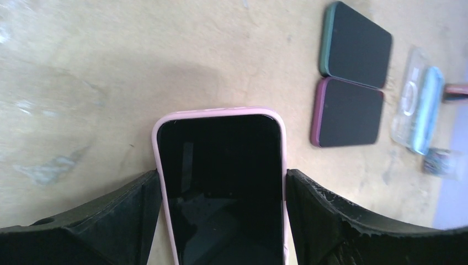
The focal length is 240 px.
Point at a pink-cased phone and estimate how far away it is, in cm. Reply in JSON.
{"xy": [322, 85], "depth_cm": 22.9}
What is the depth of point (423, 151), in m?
0.440
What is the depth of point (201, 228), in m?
0.146
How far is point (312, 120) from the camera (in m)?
0.240
